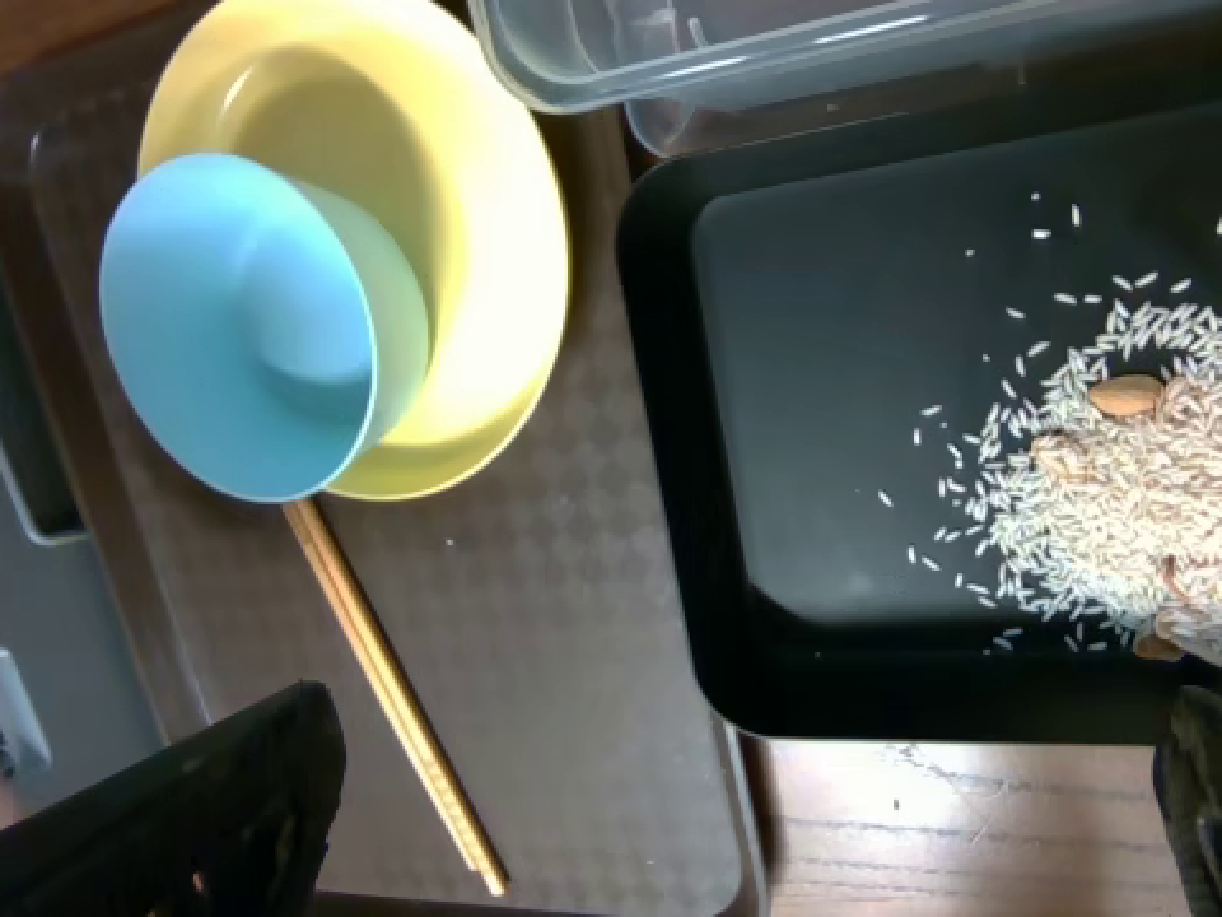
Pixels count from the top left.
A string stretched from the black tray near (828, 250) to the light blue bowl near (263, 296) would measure 23 centimeters.
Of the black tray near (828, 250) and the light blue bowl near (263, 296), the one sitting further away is the light blue bowl.
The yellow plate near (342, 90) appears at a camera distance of 30 centimeters.
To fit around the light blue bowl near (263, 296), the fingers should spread 12 centimeters.
